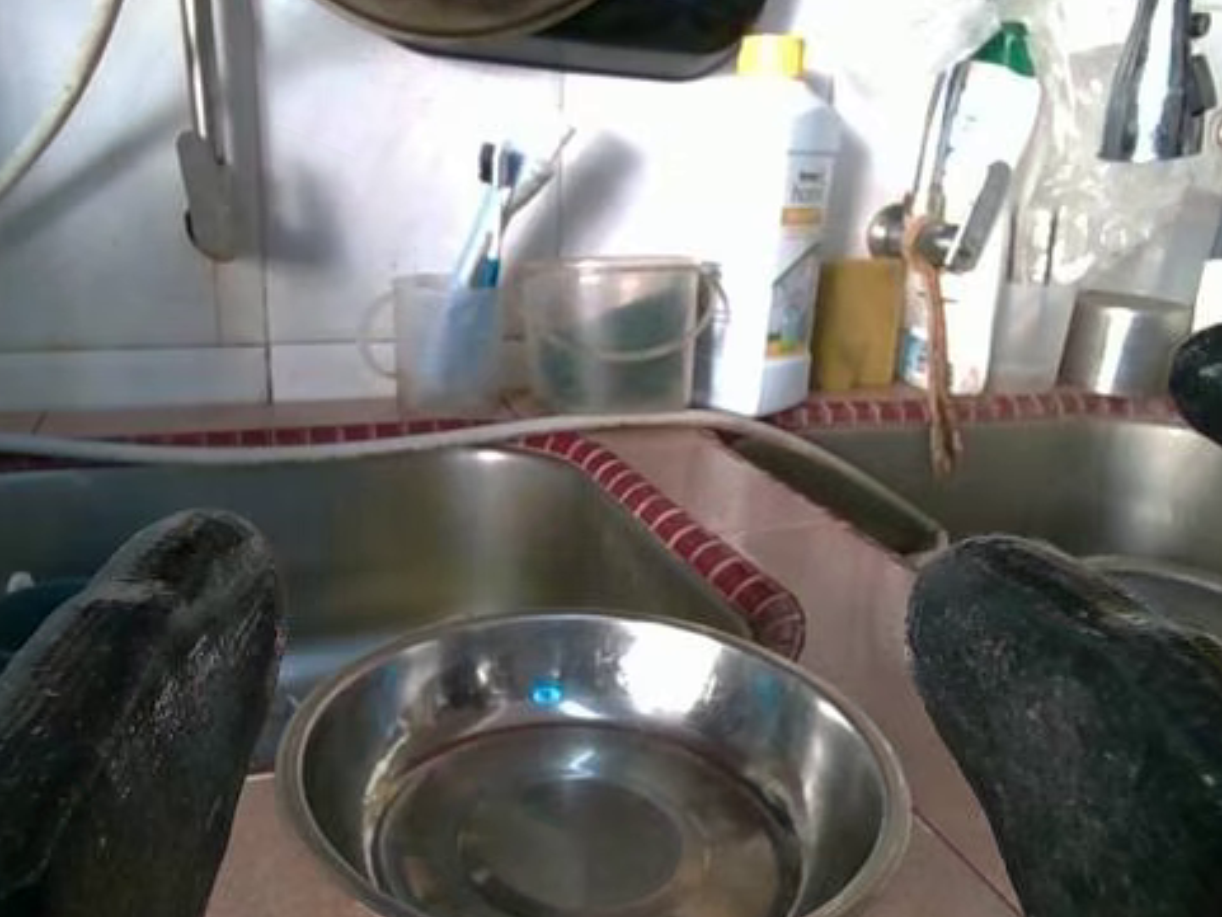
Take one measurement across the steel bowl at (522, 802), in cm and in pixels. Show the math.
True span ≈ 14.4 cm
Opposite edges: (281, 790), (908, 822)
Span in the image = sqrt((908 - 281)^2 + (822 - 790)^2) = 628 px
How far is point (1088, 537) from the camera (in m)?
0.77
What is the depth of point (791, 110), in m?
0.60
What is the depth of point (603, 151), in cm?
67.9
